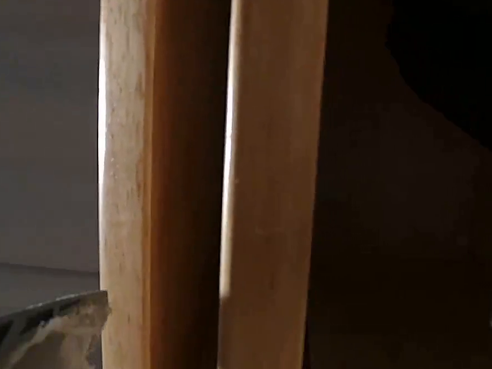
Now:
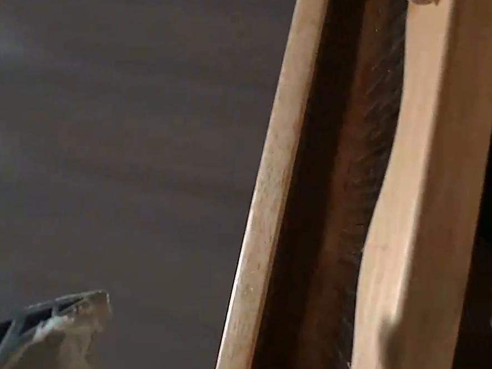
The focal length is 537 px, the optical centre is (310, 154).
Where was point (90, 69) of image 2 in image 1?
out of view
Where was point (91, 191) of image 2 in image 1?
[23, 57]
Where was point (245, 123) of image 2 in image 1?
out of view
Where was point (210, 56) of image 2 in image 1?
out of view
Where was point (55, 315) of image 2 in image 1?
on the gripper
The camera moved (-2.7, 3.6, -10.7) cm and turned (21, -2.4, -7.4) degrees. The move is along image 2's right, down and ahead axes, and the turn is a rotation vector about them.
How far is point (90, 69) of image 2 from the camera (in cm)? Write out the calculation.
Match in image 1: out of view, so can't triangulate
Depth by eye ≈ 108.7 cm
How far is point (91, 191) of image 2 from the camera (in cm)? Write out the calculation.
Match in image 1: (23, 57)
Lens distortion: too large to triangulate
Depth by eye ≈ 104.8 cm
